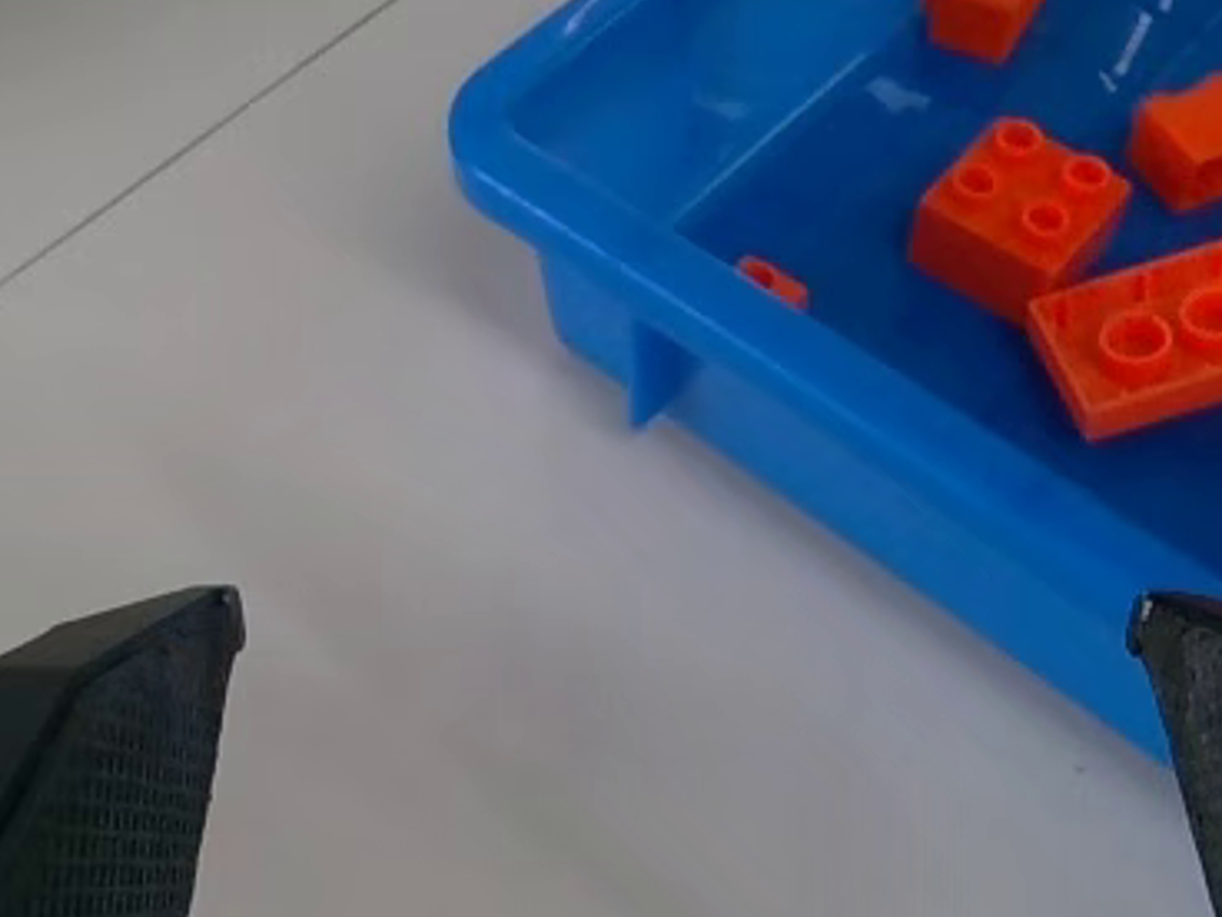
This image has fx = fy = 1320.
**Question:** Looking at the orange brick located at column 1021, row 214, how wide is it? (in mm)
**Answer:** About 32 mm.

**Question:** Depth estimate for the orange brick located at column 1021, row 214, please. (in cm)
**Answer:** About 24.6 cm.

